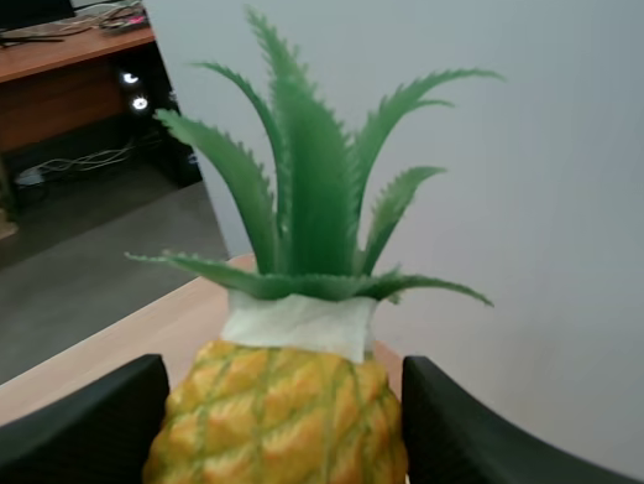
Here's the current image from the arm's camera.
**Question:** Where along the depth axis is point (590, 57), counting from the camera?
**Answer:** Looks like 23.4 cm.

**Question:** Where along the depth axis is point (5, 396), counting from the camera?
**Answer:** Looks like 54.8 cm.

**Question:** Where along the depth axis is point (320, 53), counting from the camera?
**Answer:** Looks like 40.4 cm.

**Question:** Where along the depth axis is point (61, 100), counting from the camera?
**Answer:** Looks like 230.3 cm.

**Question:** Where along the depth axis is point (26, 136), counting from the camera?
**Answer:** Looks like 227.6 cm.

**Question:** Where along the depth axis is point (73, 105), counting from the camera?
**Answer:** Looks like 234.8 cm.

